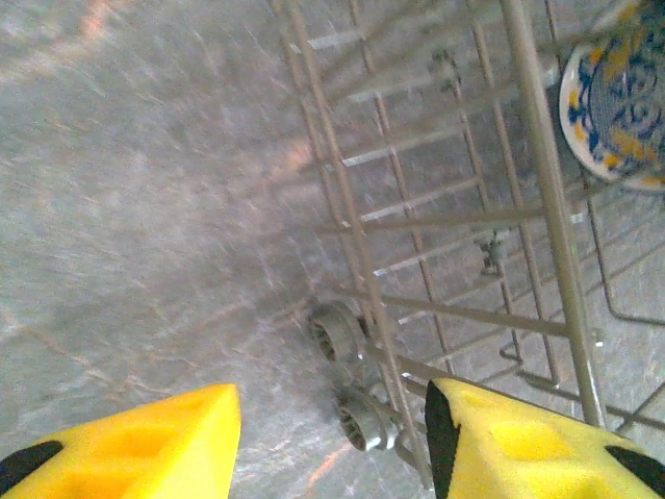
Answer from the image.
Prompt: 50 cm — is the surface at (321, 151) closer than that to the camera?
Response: Yes.

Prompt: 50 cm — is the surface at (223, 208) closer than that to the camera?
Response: Yes.

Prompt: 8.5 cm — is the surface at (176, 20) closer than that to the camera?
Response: No.

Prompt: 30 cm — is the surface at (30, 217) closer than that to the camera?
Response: Yes.

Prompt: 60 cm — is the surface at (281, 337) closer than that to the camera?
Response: Yes.

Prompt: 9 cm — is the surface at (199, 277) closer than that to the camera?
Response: No.

